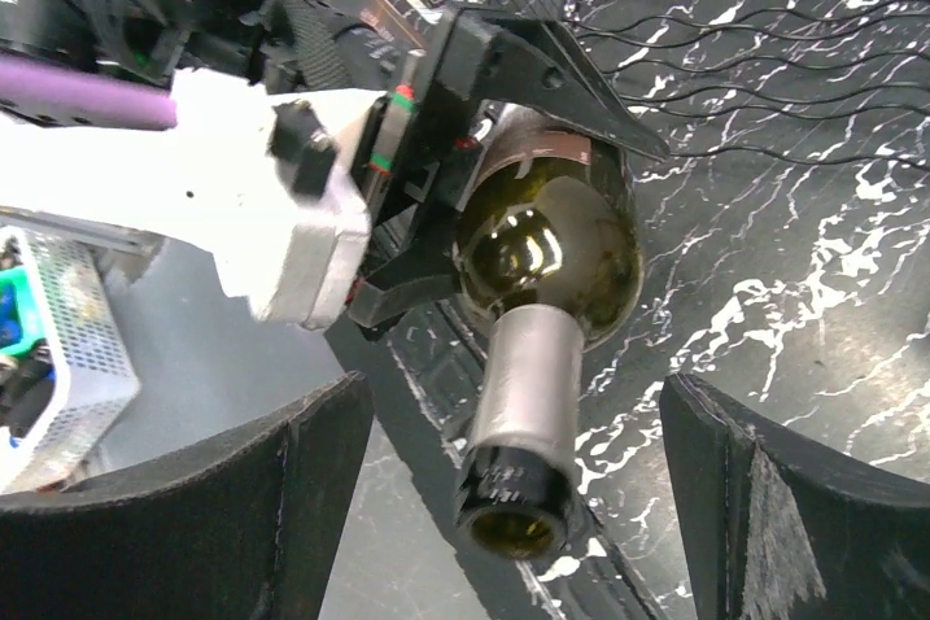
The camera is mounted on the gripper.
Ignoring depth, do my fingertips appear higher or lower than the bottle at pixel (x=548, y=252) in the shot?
lower
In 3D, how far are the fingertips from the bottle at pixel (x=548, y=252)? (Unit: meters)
0.053
